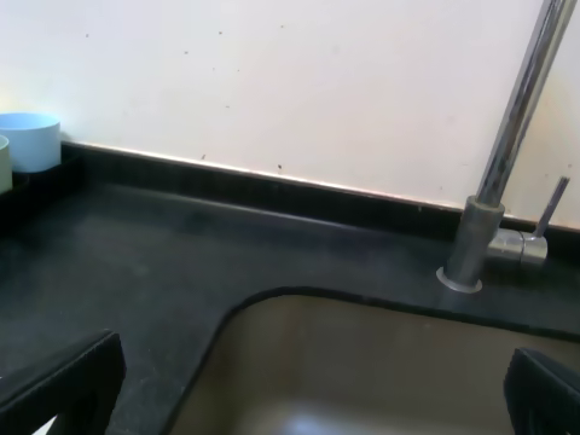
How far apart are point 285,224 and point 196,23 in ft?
0.799

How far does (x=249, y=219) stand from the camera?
0.481 m

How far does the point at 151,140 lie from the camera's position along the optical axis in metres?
0.507

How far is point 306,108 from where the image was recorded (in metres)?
0.456

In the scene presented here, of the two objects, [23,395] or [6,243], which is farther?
[6,243]

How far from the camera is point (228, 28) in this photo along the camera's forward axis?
17.08 inches

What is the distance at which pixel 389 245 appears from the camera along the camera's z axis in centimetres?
45.1

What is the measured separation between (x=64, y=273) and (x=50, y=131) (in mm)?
192

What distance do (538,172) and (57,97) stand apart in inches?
22.96

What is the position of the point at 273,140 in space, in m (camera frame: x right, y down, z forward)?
(-0.019, -0.092, 0.480)

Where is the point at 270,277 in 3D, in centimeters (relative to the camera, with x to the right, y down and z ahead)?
(-1.8, 5.7, 38.2)

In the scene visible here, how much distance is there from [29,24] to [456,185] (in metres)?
0.529

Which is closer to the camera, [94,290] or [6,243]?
[94,290]

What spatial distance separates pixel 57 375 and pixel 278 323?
0.866 feet

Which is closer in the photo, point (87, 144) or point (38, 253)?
point (38, 253)

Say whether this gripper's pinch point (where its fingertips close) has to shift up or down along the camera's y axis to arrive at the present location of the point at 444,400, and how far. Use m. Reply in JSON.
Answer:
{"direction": "down", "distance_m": 0.098}

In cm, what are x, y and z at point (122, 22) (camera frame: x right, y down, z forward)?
(-18.5, -21.7, 45.2)

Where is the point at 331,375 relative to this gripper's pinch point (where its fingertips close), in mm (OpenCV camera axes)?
(25, 82, 196)

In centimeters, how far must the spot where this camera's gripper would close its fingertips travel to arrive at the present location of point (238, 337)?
23.3

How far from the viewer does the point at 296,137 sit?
1.552 feet

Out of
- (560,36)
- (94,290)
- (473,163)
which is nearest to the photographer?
(560,36)

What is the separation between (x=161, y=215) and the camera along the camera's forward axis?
1.553 feet

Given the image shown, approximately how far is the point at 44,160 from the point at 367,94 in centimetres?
37.2

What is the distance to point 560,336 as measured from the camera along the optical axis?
0.341 metres

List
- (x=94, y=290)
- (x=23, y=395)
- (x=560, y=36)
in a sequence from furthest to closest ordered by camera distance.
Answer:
(x=94, y=290)
(x=560, y=36)
(x=23, y=395)

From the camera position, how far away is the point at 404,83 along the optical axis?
42.5cm

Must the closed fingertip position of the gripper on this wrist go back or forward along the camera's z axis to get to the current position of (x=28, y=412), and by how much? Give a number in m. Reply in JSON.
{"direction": "back", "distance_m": 0.029}
